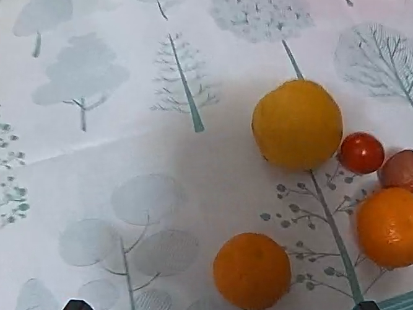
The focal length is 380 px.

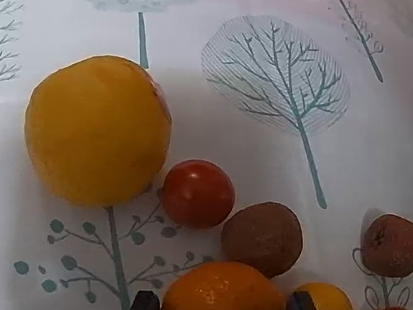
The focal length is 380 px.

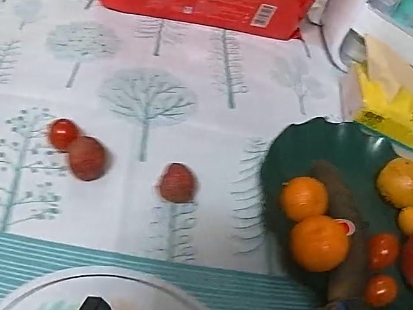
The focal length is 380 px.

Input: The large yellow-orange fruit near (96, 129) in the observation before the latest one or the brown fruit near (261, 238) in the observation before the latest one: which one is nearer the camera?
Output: The large yellow-orange fruit is nearer the lens.
